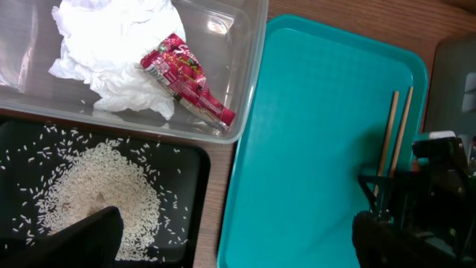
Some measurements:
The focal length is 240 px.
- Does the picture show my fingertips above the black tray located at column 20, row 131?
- No
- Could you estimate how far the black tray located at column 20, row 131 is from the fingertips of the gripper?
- Approx. 338 mm
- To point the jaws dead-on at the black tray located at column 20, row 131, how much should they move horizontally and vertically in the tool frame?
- Left by 270 mm / down by 54 mm
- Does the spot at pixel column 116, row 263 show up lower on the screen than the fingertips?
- Yes
